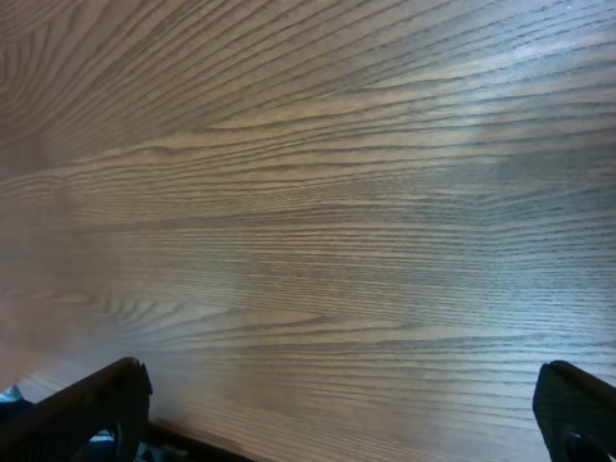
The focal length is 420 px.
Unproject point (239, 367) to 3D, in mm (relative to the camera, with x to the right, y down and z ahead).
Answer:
(-69, 139, 429)

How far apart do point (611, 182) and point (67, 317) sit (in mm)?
663

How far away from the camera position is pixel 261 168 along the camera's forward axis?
0.32m

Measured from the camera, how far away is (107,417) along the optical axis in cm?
8.3

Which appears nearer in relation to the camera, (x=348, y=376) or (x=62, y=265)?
(x=348, y=376)

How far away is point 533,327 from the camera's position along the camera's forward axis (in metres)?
0.24

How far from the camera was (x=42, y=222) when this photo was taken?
0.55 metres

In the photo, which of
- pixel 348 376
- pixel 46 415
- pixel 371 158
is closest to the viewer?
pixel 46 415

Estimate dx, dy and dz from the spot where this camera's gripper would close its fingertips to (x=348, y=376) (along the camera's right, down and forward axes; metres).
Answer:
(0.027, 0.088, 0.253)

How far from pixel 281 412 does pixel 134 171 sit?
27.4 cm

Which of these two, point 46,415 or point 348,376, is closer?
point 46,415

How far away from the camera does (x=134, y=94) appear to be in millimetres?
362

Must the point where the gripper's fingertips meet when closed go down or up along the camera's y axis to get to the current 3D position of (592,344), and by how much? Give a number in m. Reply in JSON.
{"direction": "down", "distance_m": 0.031}

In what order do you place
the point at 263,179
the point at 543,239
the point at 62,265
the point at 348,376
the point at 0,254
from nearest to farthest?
the point at 543,239 → the point at 263,179 → the point at 348,376 → the point at 62,265 → the point at 0,254

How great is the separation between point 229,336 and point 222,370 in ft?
0.17

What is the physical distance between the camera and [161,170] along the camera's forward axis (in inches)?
14.93

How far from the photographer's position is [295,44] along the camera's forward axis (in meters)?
0.26

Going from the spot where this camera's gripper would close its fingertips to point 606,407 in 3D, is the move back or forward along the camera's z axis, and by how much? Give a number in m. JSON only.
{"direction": "back", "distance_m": 0.027}

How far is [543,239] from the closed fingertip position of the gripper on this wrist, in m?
0.18

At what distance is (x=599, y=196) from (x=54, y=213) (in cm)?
55.2

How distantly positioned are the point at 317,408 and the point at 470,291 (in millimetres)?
202

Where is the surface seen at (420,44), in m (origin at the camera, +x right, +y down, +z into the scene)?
(0.061, -0.101, 0.220)

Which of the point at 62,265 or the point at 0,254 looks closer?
the point at 62,265

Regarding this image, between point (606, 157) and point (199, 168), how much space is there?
11.22 inches

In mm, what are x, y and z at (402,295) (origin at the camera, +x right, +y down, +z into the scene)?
(66, 45, 287)

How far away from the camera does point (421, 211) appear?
0.839 feet

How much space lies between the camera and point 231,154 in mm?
326
